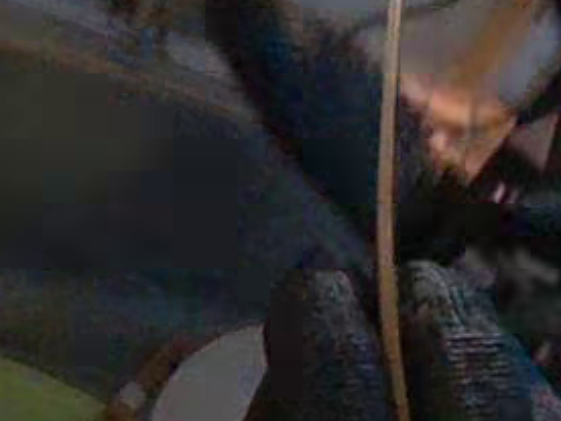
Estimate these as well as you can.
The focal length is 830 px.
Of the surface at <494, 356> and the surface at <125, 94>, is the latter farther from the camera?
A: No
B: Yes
B
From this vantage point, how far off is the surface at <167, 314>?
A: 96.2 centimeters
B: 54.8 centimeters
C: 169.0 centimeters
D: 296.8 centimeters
B
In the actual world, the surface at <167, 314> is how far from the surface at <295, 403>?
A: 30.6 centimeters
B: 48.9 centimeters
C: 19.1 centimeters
B
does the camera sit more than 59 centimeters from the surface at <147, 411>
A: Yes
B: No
B
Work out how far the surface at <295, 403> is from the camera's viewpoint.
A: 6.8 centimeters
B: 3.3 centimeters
A
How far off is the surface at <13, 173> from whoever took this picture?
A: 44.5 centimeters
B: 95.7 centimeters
A
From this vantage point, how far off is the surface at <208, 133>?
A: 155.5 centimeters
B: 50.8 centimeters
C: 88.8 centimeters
B
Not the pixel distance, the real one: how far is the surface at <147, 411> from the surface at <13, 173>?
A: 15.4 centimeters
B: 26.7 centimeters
A
